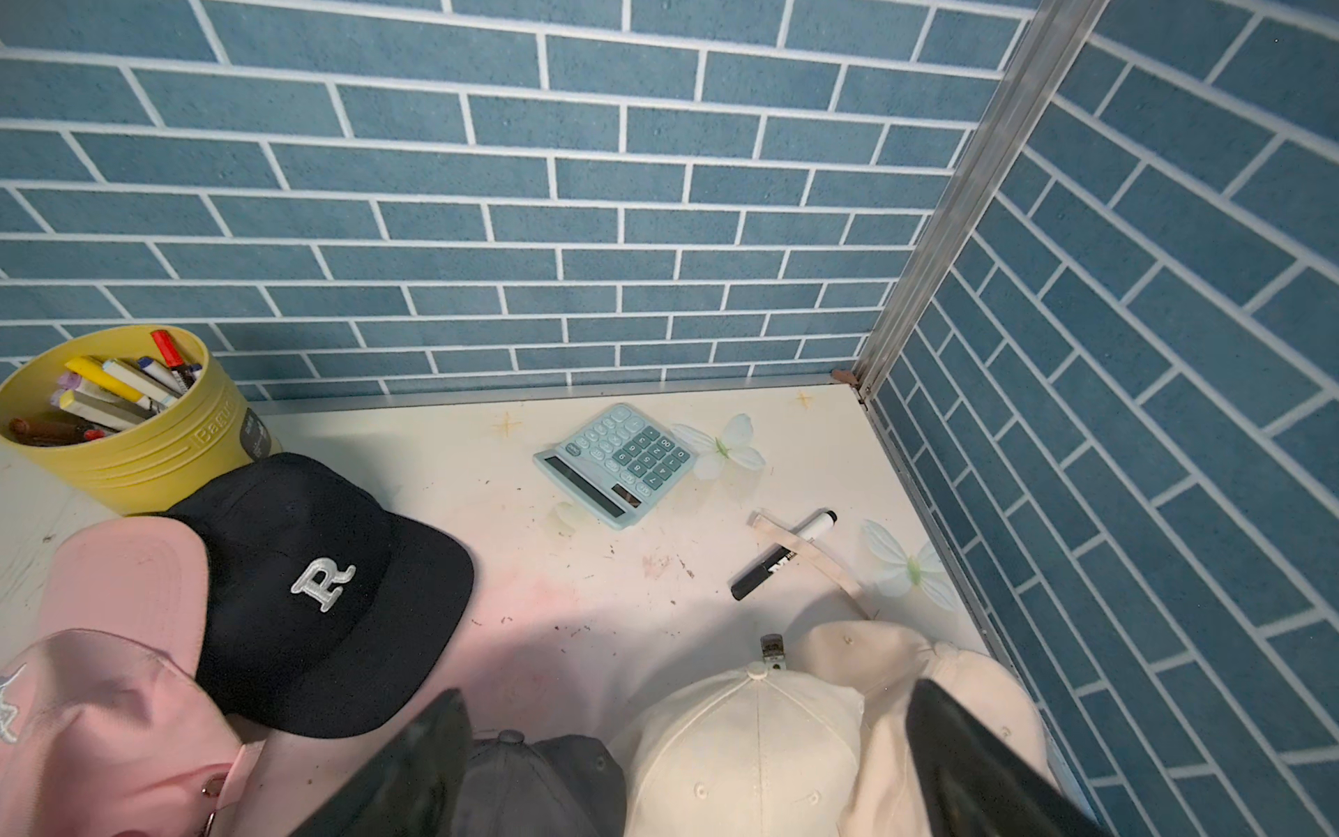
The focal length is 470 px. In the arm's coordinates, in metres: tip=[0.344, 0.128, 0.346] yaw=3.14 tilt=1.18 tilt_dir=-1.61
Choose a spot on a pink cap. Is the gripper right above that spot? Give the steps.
Pink cap: pixel (123, 754)
Where the gripper would land: (637, 812)
Error right in the image: about -0.298 m
Error up in the image: about 0.020 m
Image right, in the arm's axes = (cos(yaw), sin(yaw)) = (cos(3.14), sin(3.14)) = (-1.000, 0.002)
Image up, in the arm's axes = (-sin(yaw), cos(yaw)) = (-0.002, -1.000)
Move = error right * image right + error up * image up = -0.298 * (-1.000, 0.002) + 0.020 * (-0.002, -1.000) = (0.298, -0.021) m
Target = tip + move = (0.344, 0.128) + (0.298, -0.021) = (0.642, 0.107) m
Distance to move = sqrt(0.298^2 + (-0.021)^2) = 0.299 m
Lined up (within 0.02 m)? 0.299 >= 0.02, so no
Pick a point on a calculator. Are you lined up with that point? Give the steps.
Calculator: pixel (621, 463)
Where the gripper would land: (637, 812)
Error right in the image: about -0.034 m
Error up in the image: about 0.292 m
Image right, in the arm's axes = (cos(yaw), sin(yaw)) = (cos(3.14), sin(3.14)) = (-1.000, 0.002)
Image up, in the arm's axes = (-sin(yaw), cos(yaw)) = (-0.002, -1.000)
Move = error right * image right + error up * image up = -0.034 * (-1.000, 0.002) + 0.292 * (-0.002, -1.000) = (0.033, -0.292) m
Target = tip + move = (0.344, 0.128) + (0.033, -0.292) = (0.377, -0.164) m
Distance to move = sqrt(0.033^2 + (-0.292)^2) = 0.294 m
Lined up (within 0.02 m)? 0.294 >= 0.02, so no
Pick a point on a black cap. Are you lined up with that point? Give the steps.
Black cap: pixel (341, 585)
Where the gripper would land: (637, 812)
Error right in the image: about -0.240 m
Error up in the image: about 0.131 m
Image right, in the arm's axes = (cos(yaw), sin(yaw)) = (cos(3.14), sin(3.14)) = (-1.000, 0.002)
Image up, in the arm's axes = (-sin(yaw), cos(yaw)) = (-0.002, -1.000)
Move = error right * image right + error up * image up = -0.240 * (-1.000, 0.002) + 0.131 * (-0.002, -1.000) = (0.240, -0.131) m
Target = tip + move = (0.344, 0.128) + (0.240, -0.131) = (0.584, -0.003) m
Distance to move = sqrt(0.240^2 + (-0.131)^2) = 0.273 m
Lined up (within 0.02 m)? 0.273 >= 0.02, so no
